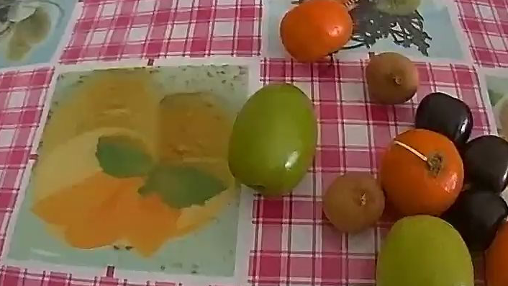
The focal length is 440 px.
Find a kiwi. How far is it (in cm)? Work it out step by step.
Location: (355, 200)
Opposite edges: (322, 203), (384, 203)
Size in the image = 384 - 322 = 62 px
Physical size ≈ 2.5 cm
Distance = focal length * physical size / size in the image = 440 * 2.5 / 62 = 17.7 cm
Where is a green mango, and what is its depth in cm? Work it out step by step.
Location: (275, 126)
Opposite edges: (232, 128), (314, 148)
Size in the image = sqrt((314 - 232)^2 + (148 - 128)^2) = 84 px
Physical size ≈ 3.5 cm
Distance = focal length * physical size / size in the image = 440 * 3.5 / 84 = 18.3 cm
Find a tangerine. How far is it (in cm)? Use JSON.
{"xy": [419, 161], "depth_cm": 16.1}
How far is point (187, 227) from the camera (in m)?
0.198
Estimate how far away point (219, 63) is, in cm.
23.5
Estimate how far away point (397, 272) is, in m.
0.149
